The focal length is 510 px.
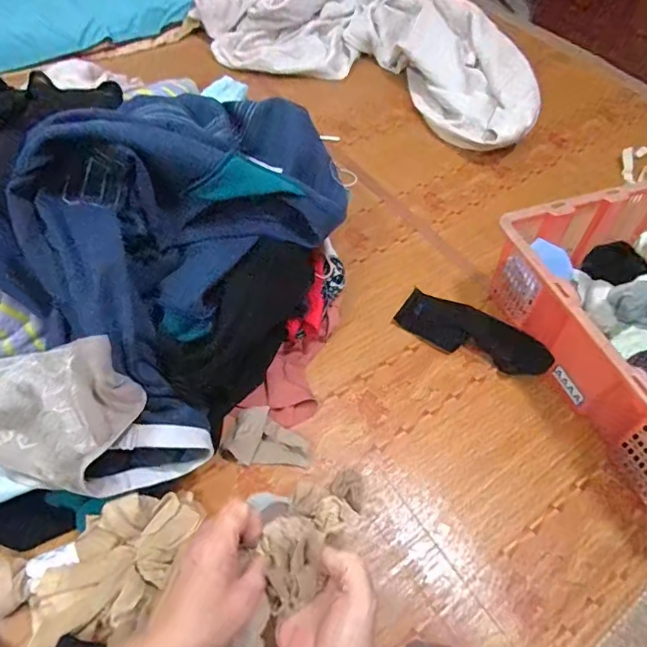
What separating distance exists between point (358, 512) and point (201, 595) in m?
0.32

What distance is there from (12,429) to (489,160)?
3.287 ft

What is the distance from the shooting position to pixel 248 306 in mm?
657

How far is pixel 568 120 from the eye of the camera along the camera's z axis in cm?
118.5

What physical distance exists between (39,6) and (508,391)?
135.2 cm

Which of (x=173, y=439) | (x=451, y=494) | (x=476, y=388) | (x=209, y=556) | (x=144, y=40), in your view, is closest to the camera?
(x=209, y=556)

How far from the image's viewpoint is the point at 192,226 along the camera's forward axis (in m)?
0.62

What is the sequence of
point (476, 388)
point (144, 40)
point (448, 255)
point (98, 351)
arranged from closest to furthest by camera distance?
point (98, 351)
point (476, 388)
point (448, 255)
point (144, 40)

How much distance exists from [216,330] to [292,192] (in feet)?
0.68

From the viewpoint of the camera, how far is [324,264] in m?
0.82

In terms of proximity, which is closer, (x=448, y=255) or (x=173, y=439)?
(x=173, y=439)

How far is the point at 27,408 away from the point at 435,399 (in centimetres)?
53.0

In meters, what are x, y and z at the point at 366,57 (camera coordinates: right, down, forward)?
(0.108, -0.670, 1.277)

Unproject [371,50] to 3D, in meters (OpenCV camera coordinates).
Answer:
(0.120, -0.687, 1.272)

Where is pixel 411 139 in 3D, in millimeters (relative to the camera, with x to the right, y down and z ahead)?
(199, -416, 1143)

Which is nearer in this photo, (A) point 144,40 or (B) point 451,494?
(B) point 451,494

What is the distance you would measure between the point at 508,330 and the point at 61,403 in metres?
0.63

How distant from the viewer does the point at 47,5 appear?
1202 millimetres

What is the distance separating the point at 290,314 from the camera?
737mm

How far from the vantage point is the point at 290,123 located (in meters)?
0.74

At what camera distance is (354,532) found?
2.089 feet

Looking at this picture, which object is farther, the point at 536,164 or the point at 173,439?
the point at 536,164

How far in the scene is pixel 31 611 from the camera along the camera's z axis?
21.85 inches
